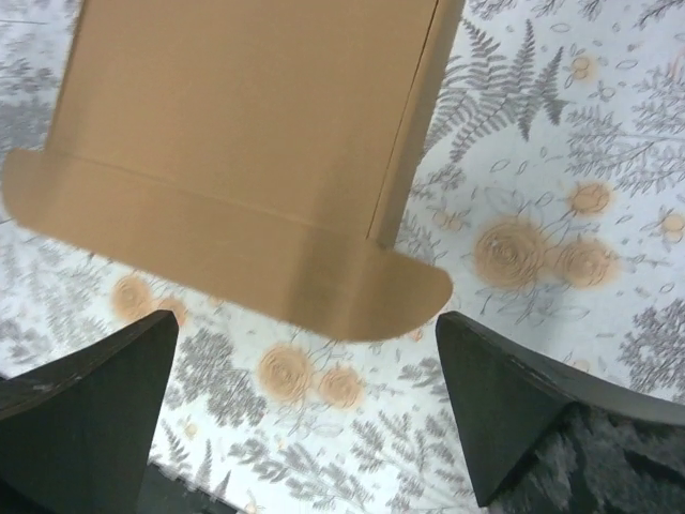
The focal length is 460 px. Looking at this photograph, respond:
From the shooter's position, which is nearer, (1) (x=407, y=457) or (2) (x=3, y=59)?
(1) (x=407, y=457)

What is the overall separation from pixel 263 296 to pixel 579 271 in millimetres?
190

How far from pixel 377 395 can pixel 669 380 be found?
0.168 m

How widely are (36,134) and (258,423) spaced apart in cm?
33.3

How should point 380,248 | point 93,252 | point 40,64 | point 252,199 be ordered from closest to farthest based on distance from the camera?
point 380,248, point 252,199, point 93,252, point 40,64

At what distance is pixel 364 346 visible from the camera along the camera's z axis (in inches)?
12.52

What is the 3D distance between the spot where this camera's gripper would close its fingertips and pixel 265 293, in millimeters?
125

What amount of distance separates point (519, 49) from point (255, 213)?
19.9 cm

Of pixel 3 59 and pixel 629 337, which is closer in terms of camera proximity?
pixel 629 337

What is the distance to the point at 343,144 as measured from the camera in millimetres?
266

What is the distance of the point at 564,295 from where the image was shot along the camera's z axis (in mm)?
289

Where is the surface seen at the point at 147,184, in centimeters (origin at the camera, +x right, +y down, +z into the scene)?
(-13.0, -4.8, 29.8)

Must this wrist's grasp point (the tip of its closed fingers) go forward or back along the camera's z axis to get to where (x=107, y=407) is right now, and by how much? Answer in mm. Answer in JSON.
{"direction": "back", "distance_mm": 53}

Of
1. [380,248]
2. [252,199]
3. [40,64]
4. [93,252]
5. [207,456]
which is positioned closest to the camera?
[380,248]

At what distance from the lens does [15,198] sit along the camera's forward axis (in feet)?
1.077

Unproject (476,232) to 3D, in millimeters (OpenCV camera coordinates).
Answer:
(85, -15, 304)

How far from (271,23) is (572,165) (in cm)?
20.4

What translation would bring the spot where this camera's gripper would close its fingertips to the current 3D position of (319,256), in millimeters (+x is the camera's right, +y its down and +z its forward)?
(-2, -20, 115)

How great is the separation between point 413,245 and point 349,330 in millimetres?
87

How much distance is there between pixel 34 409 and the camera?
7.0 cm

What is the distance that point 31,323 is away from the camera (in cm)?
39.7

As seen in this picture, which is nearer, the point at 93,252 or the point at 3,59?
the point at 93,252

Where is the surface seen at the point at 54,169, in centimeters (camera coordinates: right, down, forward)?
(-21.0, -6.4, 32.1)

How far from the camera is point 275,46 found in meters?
0.282

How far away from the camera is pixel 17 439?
66 mm

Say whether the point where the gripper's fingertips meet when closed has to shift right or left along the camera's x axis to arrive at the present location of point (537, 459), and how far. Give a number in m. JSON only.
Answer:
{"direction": "right", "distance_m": 0.048}

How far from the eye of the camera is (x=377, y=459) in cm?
31.1
